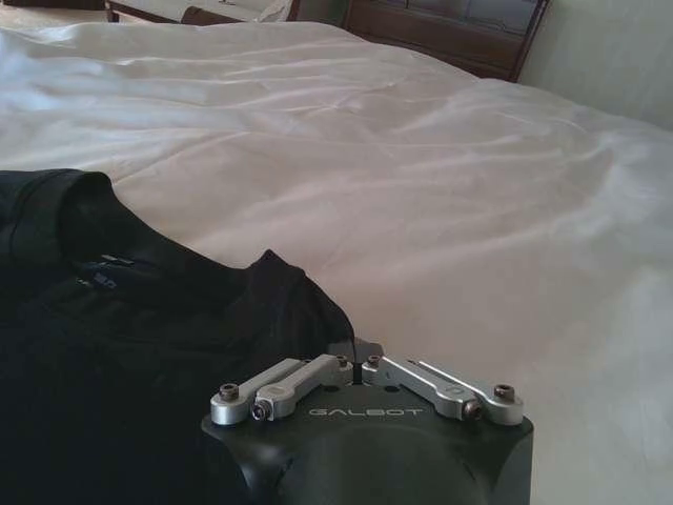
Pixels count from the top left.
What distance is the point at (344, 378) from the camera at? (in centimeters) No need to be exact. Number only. 17
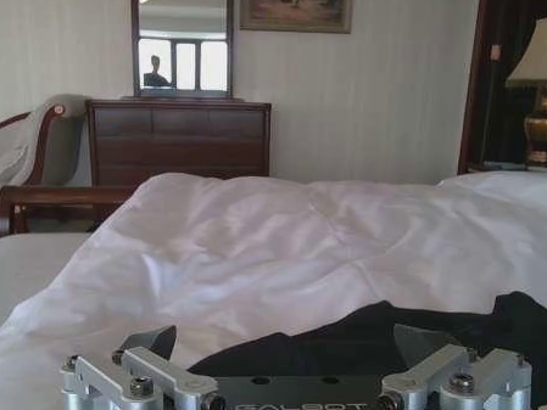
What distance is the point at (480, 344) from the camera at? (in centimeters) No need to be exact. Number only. 55
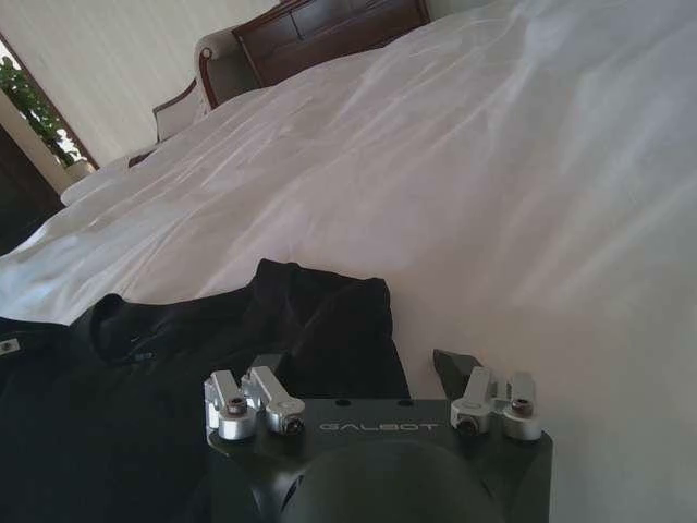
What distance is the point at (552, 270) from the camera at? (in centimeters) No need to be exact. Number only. 21
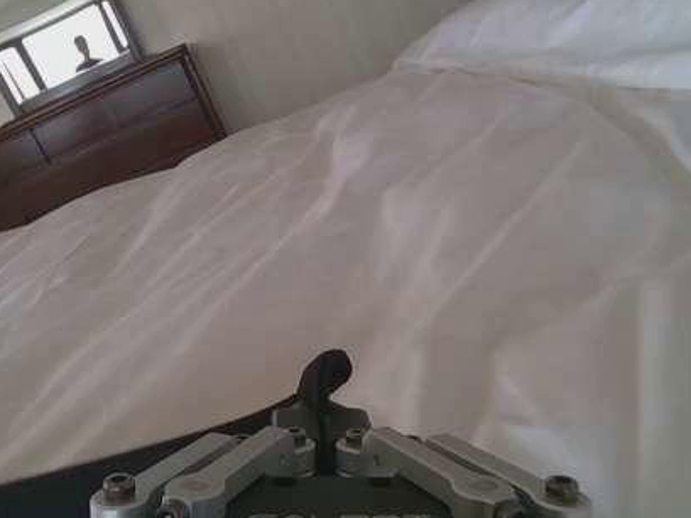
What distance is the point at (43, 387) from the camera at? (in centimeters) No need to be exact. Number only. 48
